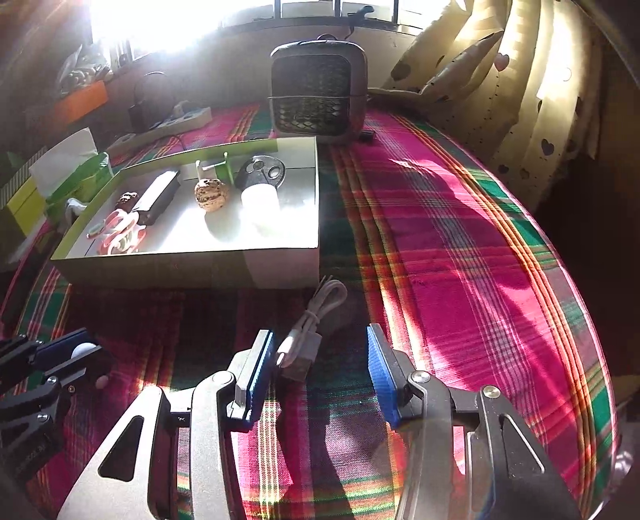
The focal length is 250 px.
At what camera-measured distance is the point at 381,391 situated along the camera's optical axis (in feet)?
0.264

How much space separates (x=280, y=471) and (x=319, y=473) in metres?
0.017

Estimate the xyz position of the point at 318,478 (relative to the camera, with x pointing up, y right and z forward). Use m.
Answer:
(-0.093, 0.000, 0.080)

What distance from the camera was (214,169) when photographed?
0.194 metres

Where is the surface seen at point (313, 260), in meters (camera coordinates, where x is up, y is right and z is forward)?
(0.004, -0.002, 0.122)

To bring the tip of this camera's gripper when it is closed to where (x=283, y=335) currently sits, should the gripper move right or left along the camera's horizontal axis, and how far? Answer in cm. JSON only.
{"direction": "left", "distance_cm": 1.9}

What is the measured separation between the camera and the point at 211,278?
0.437 ft

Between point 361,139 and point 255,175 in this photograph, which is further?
point 361,139

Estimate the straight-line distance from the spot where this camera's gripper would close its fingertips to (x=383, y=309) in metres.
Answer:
0.039

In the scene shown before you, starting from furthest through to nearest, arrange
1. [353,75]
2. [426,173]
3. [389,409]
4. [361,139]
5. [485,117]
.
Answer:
1. [485,117]
2. [361,139]
3. [426,173]
4. [353,75]
5. [389,409]

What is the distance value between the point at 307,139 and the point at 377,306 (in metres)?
0.162

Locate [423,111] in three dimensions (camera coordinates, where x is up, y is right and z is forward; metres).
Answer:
(0.332, 0.223, 0.409)

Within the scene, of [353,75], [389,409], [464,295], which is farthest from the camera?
[353,75]

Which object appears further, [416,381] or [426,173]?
[426,173]

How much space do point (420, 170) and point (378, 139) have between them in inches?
3.73

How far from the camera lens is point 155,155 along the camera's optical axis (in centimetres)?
30.3

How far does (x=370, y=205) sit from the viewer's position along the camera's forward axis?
7.66 inches

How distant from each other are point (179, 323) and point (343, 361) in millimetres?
98

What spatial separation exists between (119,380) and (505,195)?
0.394 meters

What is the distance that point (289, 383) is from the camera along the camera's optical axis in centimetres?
11.1

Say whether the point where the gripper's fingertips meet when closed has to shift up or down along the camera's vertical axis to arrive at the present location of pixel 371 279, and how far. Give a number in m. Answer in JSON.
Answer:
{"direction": "up", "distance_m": 0.030}

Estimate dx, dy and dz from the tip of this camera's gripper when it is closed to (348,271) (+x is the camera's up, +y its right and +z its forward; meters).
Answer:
(0.034, 0.018, 0.023)

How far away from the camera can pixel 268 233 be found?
17.3 cm

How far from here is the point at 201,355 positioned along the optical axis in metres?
0.118

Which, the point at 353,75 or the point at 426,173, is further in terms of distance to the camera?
the point at 426,173

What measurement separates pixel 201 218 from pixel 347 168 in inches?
5.86

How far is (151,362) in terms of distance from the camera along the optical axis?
0.113 meters
